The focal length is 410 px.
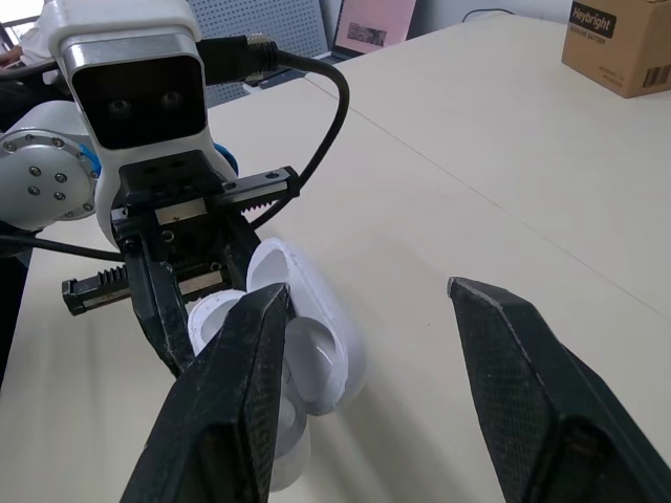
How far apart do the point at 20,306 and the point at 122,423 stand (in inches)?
6.76

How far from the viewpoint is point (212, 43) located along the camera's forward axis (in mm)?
147

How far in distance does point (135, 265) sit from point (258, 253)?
5.4 centimetres

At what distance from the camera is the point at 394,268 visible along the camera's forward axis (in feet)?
0.995

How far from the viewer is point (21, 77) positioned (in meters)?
0.187

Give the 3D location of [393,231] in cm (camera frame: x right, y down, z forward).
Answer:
(4.7, -1.8, 33.6)

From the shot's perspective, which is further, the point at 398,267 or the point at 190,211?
the point at 398,267

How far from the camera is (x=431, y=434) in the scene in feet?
0.688

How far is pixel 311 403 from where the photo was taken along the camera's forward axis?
0.093m

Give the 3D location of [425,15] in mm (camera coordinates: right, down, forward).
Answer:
(207, -557, 945)

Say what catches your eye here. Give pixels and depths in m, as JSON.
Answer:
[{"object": "case", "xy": [306, 357], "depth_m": 0.095}]

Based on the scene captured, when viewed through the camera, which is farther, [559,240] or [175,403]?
[559,240]

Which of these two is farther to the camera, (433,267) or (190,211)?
(433,267)

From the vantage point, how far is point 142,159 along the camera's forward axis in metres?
0.156

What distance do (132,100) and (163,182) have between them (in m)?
0.034

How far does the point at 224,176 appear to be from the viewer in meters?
0.180

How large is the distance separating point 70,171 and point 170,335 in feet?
0.434

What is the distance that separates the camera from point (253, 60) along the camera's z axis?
15.5cm
